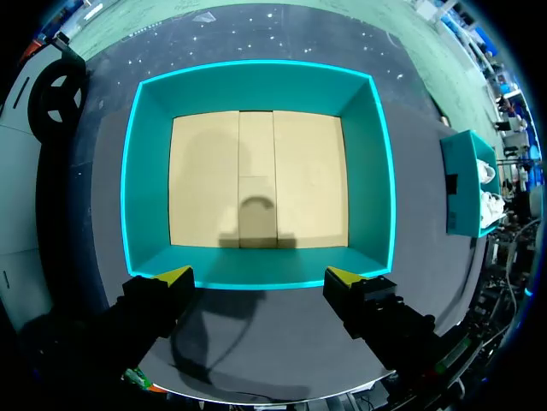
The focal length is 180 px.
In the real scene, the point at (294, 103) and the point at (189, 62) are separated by 29.9 cm, point to point.
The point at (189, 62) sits 31.6 cm from the camera.
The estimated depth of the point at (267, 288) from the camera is 19.4 cm.
